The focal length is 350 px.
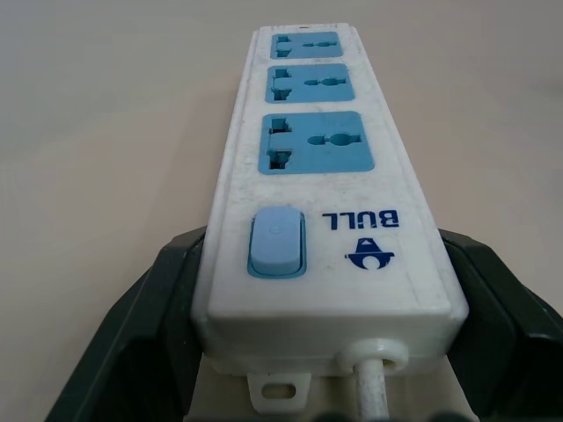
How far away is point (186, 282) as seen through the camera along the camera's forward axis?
0.070m

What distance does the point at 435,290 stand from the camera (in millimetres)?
67

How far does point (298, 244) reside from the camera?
2.86 inches

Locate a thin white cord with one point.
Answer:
(371, 392)

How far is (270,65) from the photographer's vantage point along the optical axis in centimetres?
14.3

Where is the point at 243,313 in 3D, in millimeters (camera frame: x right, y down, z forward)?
(-7, 19, 65)

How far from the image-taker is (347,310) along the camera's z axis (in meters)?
0.065

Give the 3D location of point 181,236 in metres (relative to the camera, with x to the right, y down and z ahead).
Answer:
(-0.024, 0.006, 0.085)

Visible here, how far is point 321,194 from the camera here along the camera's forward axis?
0.086 meters

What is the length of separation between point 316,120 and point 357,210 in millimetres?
42

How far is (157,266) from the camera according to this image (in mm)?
71

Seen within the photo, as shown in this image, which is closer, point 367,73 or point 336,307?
point 336,307

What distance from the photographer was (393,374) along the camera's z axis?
0.079m

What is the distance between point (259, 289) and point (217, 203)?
2.8cm

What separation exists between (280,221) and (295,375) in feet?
0.122

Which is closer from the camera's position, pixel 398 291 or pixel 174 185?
pixel 398 291

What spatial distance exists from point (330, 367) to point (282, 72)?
0.112 m
